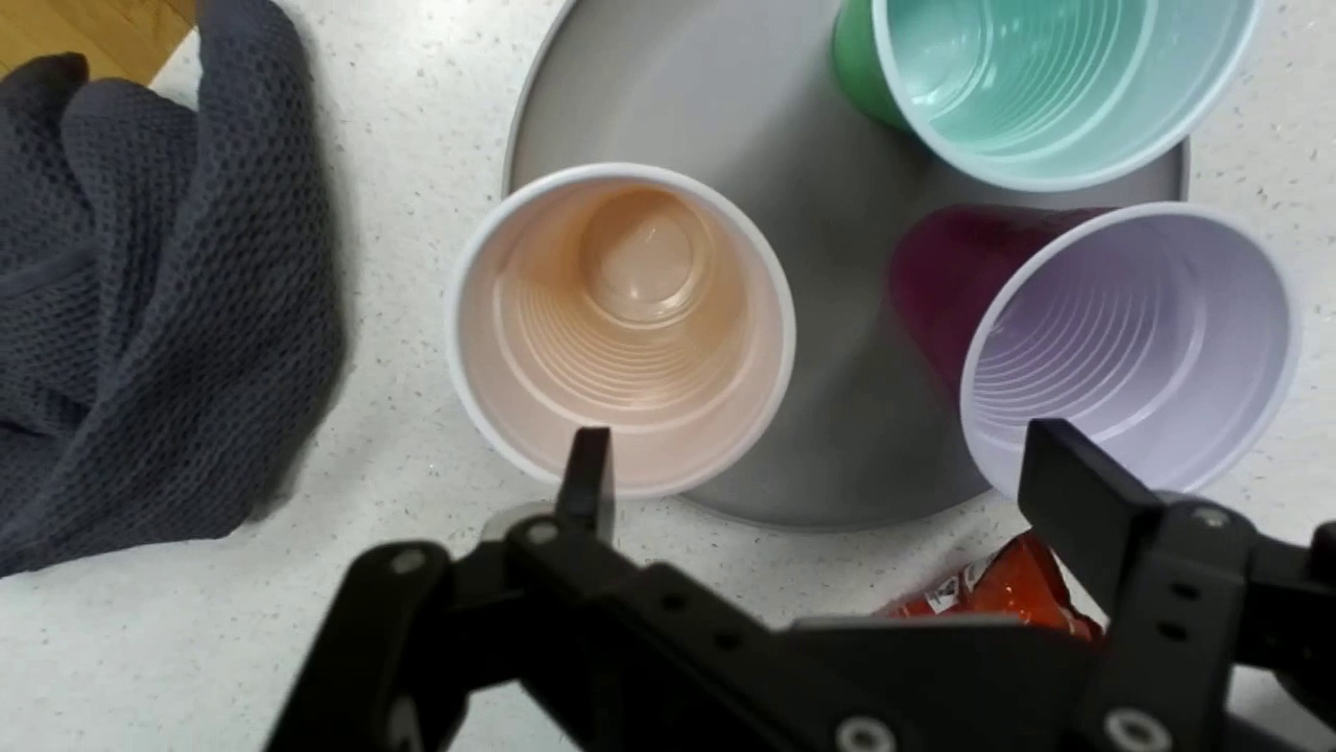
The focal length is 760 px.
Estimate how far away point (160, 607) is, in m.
0.37
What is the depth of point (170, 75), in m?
0.29
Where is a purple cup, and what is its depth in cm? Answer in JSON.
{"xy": [1127, 325], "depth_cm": 25.2}
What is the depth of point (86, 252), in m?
0.26
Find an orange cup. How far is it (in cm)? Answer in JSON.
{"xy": [626, 333], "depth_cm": 29.8}
